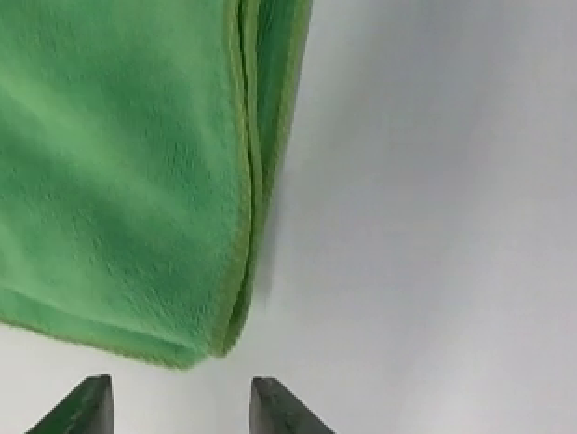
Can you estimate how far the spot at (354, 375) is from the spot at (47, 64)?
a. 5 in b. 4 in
a

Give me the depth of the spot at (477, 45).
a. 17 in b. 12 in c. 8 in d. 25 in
c

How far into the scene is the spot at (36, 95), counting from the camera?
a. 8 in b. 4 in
a

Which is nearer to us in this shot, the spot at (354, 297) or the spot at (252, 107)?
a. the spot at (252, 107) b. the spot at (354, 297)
a

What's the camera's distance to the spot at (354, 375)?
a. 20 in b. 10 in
b

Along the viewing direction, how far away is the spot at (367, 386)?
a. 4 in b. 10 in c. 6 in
b

